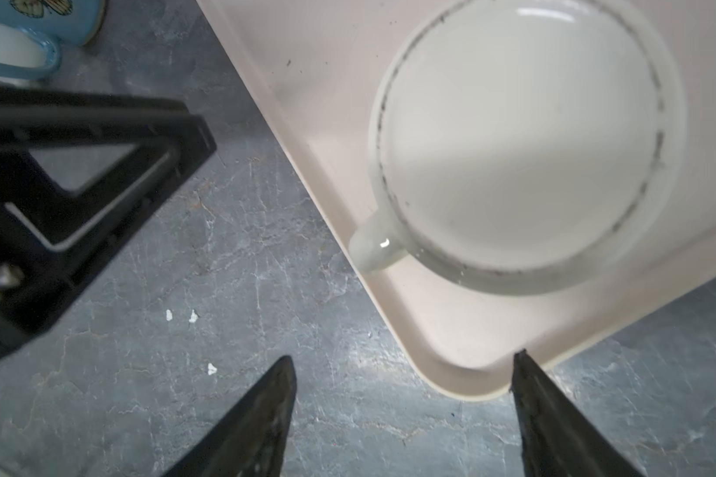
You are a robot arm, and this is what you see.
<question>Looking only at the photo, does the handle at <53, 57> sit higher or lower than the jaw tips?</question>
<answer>Higher.</answer>
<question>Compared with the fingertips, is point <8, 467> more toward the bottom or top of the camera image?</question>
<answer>Bottom.</answer>
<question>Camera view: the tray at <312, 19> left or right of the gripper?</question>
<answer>Left.</answer>
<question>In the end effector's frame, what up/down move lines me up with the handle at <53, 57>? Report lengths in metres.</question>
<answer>Up by 0.081 m.</answer>
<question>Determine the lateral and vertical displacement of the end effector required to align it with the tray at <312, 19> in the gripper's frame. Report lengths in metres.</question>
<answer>Left by 0.059 m; up by 0.104 m.</answer>
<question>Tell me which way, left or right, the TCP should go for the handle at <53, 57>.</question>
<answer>Left.</answer>
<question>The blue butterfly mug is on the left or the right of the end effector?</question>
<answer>Left.</answer>
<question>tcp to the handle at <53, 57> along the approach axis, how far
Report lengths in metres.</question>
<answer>0.232 m.</answer>
